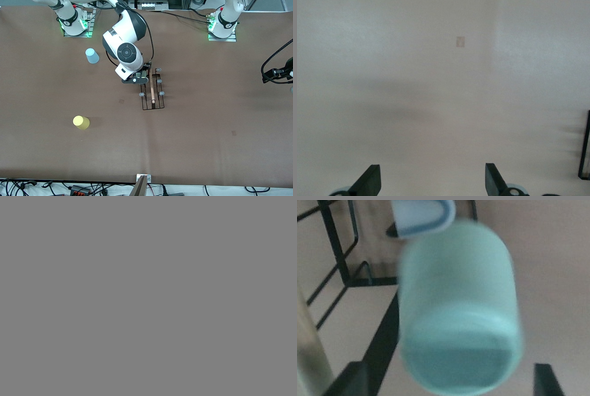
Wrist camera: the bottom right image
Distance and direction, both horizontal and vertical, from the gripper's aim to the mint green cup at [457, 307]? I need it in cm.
right 0.2, then up 3.2
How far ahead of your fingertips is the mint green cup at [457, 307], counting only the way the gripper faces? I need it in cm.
0.7
